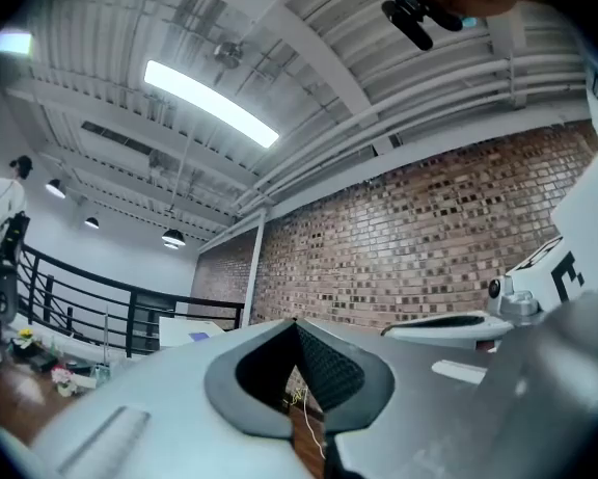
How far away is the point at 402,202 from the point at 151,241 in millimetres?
7191

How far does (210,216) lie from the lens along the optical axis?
353.0cm

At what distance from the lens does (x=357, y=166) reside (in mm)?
1616

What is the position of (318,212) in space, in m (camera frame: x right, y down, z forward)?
(0.230, -0.324, 1.859)

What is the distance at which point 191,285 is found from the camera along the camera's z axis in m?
5.361

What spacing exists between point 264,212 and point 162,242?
17.128ft

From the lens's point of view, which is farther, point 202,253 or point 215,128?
point 202,253

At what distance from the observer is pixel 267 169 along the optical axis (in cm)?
232.3

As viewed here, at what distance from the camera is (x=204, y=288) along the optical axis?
437.8 cm

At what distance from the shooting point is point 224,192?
9.067ft

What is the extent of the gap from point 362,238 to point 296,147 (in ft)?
4.713

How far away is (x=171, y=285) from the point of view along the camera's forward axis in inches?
188.40

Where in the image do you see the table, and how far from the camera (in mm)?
(186,333), 1006 mm

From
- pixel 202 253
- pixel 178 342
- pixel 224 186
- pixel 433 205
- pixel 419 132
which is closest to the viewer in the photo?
pixel 178 342

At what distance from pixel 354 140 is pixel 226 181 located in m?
1.809

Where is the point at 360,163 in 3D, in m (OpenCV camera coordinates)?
(0.692, -0.850, 1.606)

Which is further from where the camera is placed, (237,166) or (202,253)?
(202,253)

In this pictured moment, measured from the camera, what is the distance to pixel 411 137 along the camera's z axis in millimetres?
1357
